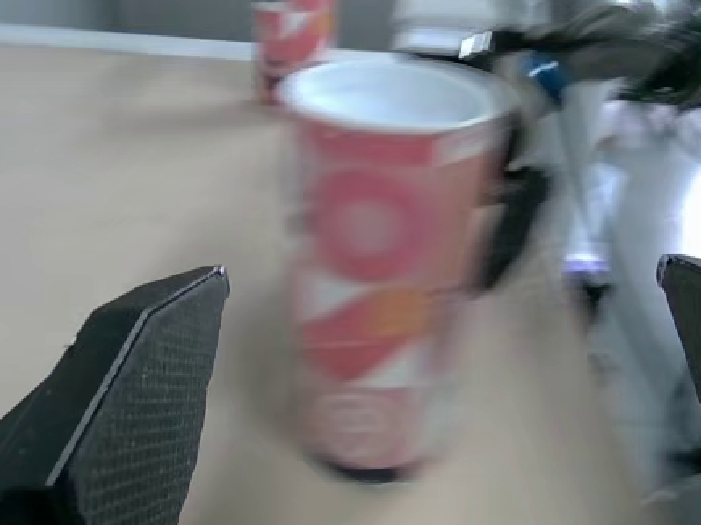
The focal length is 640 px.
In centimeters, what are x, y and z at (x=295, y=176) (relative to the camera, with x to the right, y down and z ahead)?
(-1.8, -2.8, 20.9)

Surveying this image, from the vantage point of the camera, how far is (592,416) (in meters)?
0.276

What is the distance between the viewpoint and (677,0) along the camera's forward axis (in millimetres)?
360

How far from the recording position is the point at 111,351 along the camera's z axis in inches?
2.85

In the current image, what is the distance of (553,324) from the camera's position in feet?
1.093

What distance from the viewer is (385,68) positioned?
0.225 m

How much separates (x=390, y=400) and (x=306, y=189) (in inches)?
3.32

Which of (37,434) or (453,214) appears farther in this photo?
(453,214)

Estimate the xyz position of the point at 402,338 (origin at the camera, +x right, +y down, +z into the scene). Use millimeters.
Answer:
(18, 26, 220)

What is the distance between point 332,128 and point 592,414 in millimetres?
180

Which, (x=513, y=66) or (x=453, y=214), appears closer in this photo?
(x=453, y=214)

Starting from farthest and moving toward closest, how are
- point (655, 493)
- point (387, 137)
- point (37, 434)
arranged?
1. point (655, 493)
2. point (387, 137)
3. point (37, 434)

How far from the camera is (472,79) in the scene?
0.216 metres

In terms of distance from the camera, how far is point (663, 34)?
0.350 metres

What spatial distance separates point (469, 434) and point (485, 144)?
0.128 m

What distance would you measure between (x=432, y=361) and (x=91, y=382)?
175 millimetres

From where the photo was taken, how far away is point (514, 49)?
1.105ft

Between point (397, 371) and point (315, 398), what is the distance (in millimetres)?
37

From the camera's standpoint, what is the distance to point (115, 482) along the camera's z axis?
0.222 ft

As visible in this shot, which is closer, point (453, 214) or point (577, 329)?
point (453, 214)

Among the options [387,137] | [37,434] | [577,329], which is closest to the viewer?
[37,434]

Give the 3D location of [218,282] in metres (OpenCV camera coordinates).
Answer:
(-0.020, 0.003, 0.102)

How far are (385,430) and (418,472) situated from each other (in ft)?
0.076
